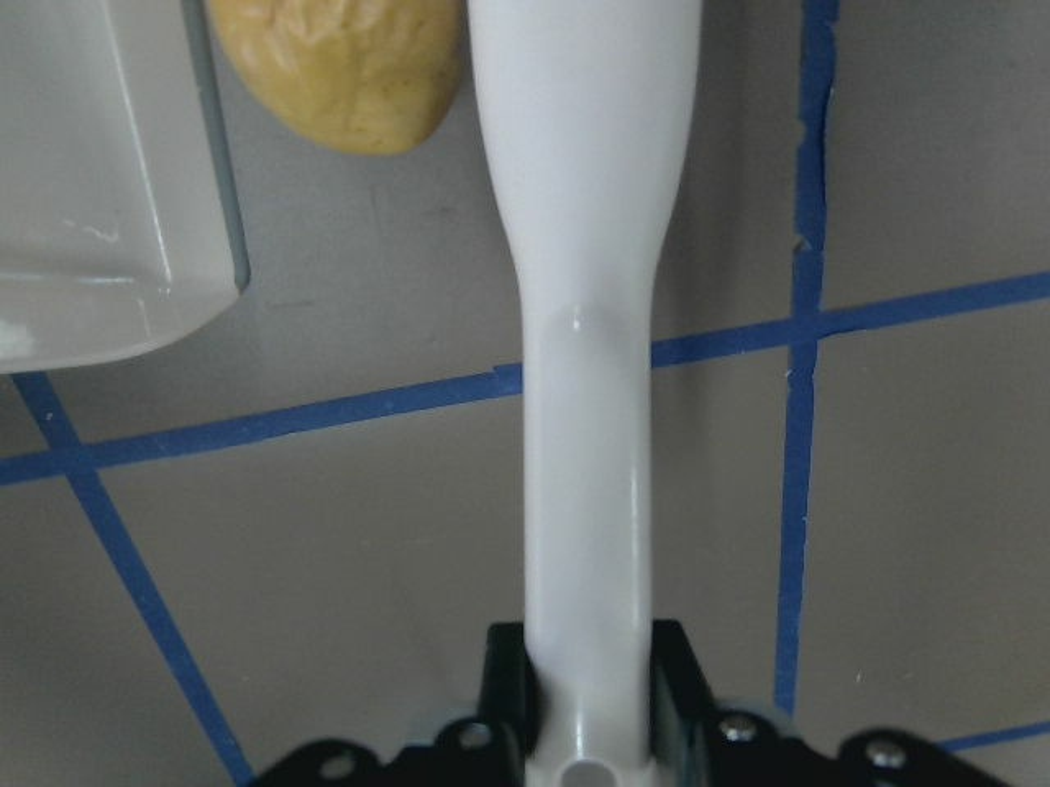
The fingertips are 11 cm off the table.
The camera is 22 cm above the table.
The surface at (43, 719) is 0 cm above the table.
